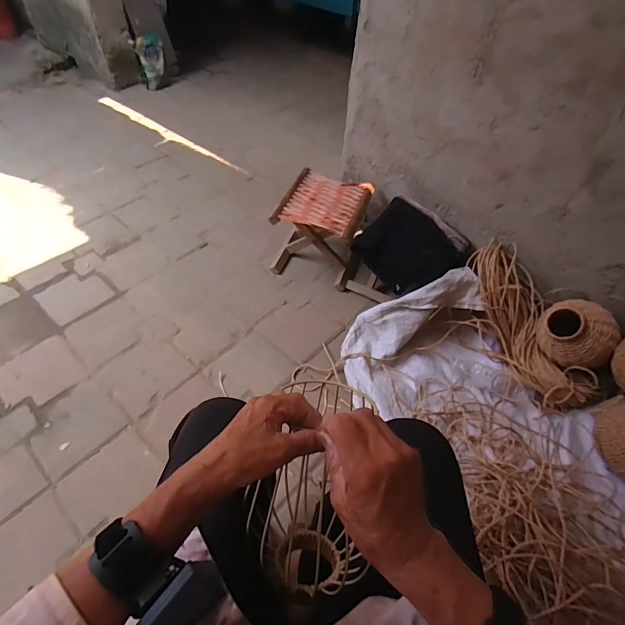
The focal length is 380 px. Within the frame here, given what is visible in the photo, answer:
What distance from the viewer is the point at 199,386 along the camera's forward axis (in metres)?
1.017

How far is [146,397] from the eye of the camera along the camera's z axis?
0.998 metres

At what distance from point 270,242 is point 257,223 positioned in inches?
5.05

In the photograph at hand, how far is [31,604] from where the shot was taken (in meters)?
0.246

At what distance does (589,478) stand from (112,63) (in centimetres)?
298.1

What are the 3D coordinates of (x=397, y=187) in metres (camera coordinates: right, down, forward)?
(0.296, -0.436, 1.311)

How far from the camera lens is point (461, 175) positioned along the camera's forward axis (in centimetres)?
113.9

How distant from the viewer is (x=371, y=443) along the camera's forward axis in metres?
0.301

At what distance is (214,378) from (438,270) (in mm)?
716

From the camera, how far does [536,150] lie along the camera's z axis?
38.03 inches

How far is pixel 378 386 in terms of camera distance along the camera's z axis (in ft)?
3.344

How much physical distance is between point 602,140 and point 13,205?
2028mm

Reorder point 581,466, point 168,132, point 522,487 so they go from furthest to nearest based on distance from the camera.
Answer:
1. point 168,132
2. point 581,466
3. point 522,487

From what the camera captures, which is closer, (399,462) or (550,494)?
(399,462)

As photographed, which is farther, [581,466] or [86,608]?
[581,466]

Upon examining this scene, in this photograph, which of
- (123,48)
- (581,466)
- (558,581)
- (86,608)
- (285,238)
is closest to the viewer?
(86,608)

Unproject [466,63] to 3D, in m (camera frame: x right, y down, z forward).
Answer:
(0.393, -0.636, 0.960)

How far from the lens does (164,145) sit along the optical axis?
1.896m

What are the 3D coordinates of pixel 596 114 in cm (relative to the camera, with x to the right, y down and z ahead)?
(64.3, -44.8, 85.2)

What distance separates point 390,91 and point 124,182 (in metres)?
1.211

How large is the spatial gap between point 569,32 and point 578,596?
1137mm

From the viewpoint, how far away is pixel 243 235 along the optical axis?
1452mm

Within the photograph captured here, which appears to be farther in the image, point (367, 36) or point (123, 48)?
point (123, 48)
